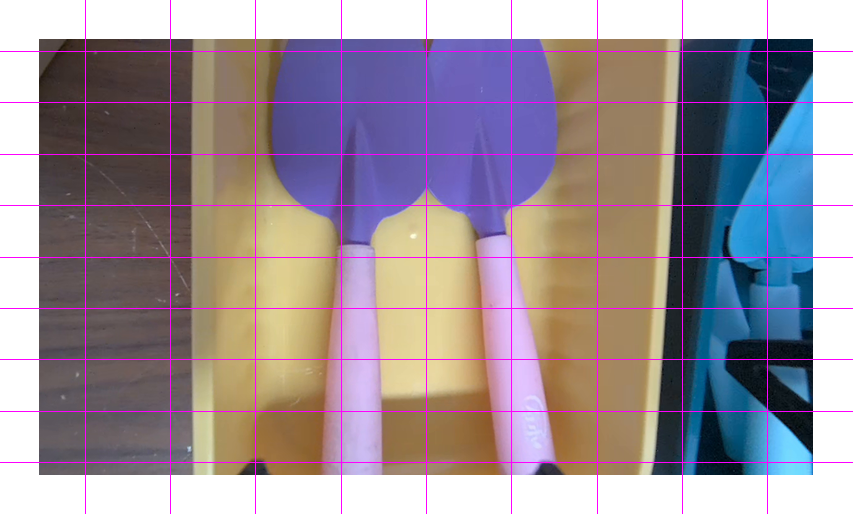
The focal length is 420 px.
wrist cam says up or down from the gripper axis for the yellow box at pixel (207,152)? Up.
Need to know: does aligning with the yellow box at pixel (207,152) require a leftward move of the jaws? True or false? True.
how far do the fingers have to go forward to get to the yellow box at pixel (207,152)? 5.2 centimeters.
